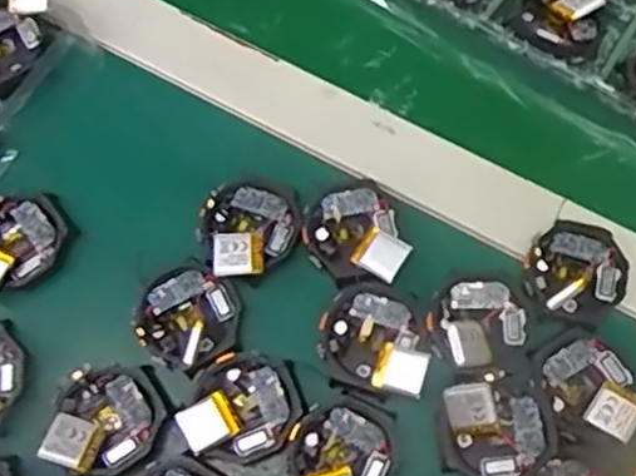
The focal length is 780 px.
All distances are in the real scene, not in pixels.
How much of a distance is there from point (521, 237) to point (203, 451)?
7.13 inches

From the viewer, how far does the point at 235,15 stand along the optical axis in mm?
453

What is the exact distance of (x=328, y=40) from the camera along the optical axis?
44.4 cm

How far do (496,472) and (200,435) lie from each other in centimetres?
13.3

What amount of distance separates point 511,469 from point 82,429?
0.19 metres

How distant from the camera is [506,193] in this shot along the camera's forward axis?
0.39 metres

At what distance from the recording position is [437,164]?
40.3 cm

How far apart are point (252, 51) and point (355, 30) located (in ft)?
0.20

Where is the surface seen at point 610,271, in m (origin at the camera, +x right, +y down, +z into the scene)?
(0.143, 0.016, 0.373)

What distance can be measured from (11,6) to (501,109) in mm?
268

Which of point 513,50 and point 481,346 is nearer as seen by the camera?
point 481,346

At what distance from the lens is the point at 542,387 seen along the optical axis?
0.36 meters

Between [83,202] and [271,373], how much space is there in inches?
5.41

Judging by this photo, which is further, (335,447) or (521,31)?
(521,31)

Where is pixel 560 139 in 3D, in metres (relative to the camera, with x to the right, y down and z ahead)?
(0.131, -0.054, 0.416)

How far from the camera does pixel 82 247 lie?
16.15 inches

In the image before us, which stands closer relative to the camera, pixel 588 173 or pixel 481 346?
pixel 481 346

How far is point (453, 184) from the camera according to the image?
39.7cm

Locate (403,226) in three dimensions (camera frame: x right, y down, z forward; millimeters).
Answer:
(43, -6, 393)

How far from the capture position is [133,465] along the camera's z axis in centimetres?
35.9

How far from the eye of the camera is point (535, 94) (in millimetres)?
429
